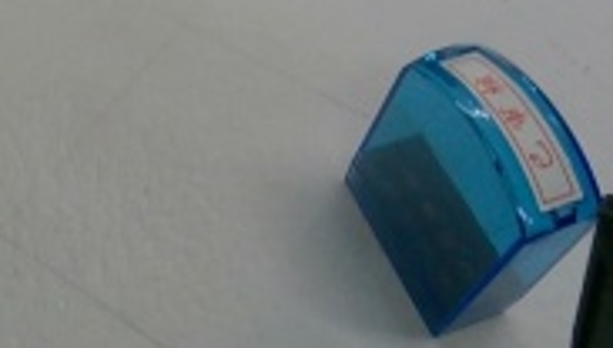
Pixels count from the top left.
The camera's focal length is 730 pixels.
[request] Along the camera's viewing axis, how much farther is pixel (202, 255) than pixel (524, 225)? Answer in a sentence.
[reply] Along the viewing axis, pixel (202, 255) lies beyond pixel (524, 225) by 4.1 cm.
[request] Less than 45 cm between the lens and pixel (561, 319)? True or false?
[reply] true
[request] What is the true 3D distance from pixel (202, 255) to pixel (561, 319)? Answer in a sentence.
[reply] The 3D distance between pixel (202, 255) and pixel (561, 319) comes to 9.1 cm.
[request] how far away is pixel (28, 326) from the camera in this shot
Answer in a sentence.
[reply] Pixel (28, 326) appears at a camera distance of 17.4 cm.
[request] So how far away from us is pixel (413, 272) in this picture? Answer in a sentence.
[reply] In camera coordinates, pixel (413, 272) has a depth of 19.1 cm.
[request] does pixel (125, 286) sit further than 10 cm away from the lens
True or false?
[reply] true
